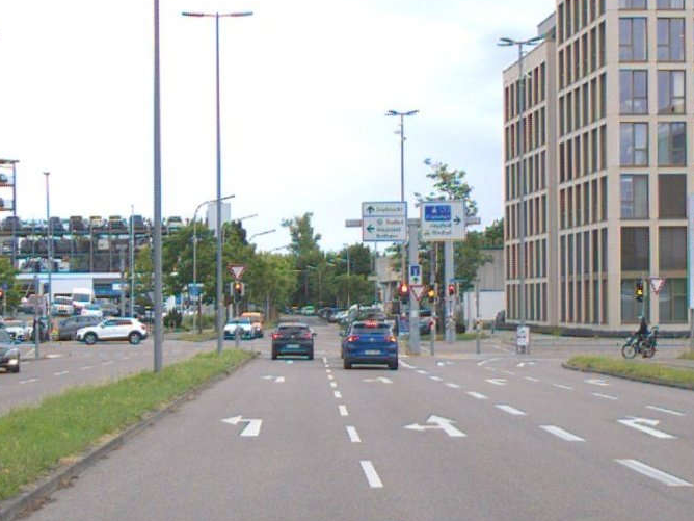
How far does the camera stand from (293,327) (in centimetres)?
6818

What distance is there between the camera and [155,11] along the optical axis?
3770 cm

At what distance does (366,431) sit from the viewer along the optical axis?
24113 millimetres

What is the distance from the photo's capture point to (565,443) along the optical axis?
21.5 metres

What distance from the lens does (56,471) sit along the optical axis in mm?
15952

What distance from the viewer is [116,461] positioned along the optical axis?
61.7 ft
